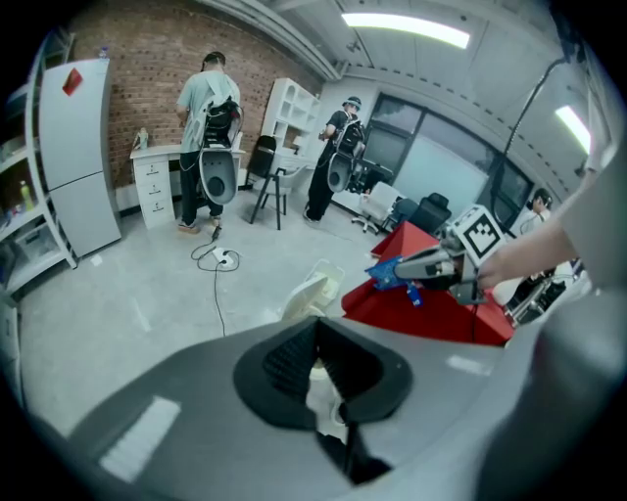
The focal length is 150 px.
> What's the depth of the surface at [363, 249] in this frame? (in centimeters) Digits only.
205.3
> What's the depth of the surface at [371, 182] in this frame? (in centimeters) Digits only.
292.6
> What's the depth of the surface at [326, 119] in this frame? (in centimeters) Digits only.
244.9
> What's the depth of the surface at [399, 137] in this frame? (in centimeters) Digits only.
230.6
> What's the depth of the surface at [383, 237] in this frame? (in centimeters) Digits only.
264.7
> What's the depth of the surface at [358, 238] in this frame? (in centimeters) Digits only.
225.3
